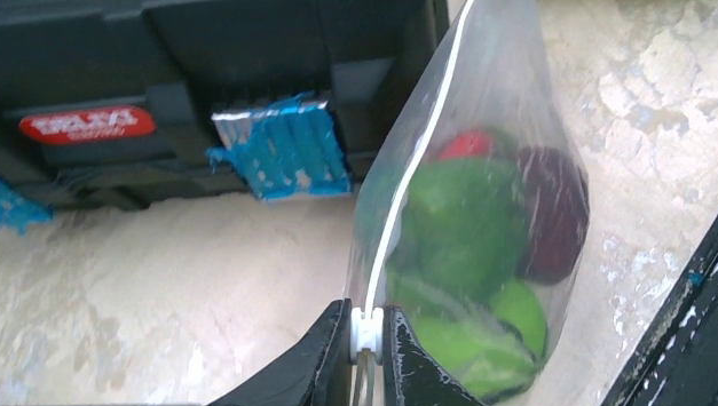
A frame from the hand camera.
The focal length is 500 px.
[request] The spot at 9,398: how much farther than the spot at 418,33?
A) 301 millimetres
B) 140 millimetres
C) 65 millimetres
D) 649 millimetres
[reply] B)
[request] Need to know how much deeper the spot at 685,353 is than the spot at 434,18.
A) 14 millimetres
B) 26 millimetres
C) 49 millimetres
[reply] C)
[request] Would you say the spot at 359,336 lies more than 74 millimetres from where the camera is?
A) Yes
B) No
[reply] A)
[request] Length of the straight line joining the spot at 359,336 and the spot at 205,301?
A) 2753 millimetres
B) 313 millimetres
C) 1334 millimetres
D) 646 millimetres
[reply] B)
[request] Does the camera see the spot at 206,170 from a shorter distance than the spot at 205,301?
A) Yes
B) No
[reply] A)
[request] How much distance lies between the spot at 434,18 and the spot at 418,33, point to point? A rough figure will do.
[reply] 24 millimetres
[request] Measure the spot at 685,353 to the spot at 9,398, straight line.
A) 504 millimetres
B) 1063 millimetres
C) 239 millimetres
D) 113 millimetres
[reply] A)
